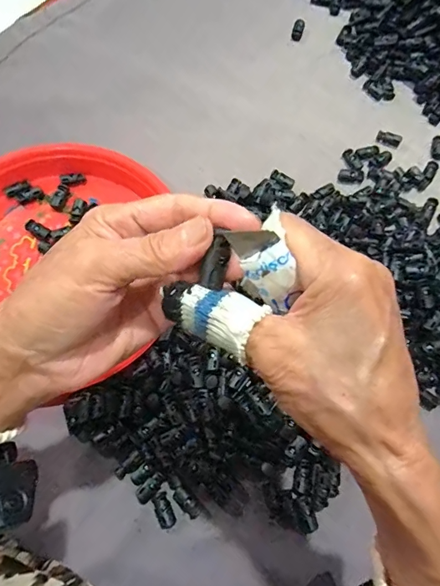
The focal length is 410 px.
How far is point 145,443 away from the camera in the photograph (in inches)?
14.08

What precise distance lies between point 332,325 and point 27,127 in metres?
0.48

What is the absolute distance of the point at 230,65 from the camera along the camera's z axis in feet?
1.75

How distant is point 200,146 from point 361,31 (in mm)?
251

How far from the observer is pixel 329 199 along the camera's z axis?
45.2cm

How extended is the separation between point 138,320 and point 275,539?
24.9 cm

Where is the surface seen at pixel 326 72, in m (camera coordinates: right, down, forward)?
(0.134, -0.280, 0.525)

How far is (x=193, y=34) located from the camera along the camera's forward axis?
537 millimetres

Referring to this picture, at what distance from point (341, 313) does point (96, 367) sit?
117 millimetres

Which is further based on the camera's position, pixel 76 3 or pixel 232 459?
pixel 76 3

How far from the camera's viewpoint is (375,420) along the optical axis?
0.505 feet

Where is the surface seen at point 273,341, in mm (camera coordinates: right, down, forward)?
(21, 19, 160)

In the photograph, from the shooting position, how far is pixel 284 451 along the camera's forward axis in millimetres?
361

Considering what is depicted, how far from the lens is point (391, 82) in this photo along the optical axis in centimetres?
51.0

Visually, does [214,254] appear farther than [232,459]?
No

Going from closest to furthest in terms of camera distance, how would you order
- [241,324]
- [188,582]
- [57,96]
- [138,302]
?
[241,324]
[138,302]
[188,582]
[57,96]

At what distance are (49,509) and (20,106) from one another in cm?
44.3

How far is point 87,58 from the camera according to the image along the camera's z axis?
522 millimetres

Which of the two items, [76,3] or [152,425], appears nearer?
[152,425]

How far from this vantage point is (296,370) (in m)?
0.16

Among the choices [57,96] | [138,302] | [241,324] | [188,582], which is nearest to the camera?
[241,324]

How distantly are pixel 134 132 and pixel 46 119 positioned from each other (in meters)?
0.11

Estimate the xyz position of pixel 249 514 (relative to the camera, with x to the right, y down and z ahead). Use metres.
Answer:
(0.025, 0.188, 0.352)
